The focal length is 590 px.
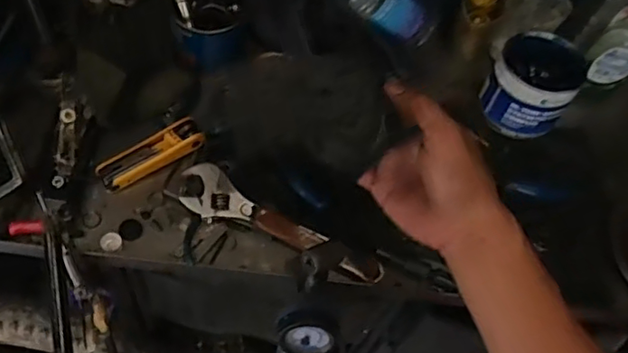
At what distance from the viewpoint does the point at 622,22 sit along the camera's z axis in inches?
31.25

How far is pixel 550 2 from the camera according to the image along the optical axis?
2.652 ft

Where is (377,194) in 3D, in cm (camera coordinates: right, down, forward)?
(5.1, 1.5, 50.5)

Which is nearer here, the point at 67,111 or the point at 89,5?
the point at 67,111

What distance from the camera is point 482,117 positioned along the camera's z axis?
2.652ft

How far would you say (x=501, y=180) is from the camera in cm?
78.0

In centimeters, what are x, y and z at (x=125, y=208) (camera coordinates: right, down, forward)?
(-21.9, 3.6, 66.5)

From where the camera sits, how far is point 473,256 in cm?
44.6

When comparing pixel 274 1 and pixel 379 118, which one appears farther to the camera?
pixel 274 1

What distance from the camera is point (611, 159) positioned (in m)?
0.802

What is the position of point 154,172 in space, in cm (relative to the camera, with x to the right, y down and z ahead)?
(-19.1, -0.4, 68.8)

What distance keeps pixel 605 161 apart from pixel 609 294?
0.173 meters

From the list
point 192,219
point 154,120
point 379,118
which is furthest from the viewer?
point 154,120

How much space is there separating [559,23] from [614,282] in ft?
1.097

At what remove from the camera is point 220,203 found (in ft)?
2.146

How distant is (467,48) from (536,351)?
0.491 meters

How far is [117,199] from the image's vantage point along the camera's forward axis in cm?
66.8

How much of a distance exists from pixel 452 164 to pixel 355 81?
92 mm

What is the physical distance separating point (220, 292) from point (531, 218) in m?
0.392

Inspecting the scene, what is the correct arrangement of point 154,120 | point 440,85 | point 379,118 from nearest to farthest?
point 379,118 < point 154,120 < point 440,85

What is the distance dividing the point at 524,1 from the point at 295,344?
537 millimetres

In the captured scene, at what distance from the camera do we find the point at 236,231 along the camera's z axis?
671 mm

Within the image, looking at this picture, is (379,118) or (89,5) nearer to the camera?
(379,118)
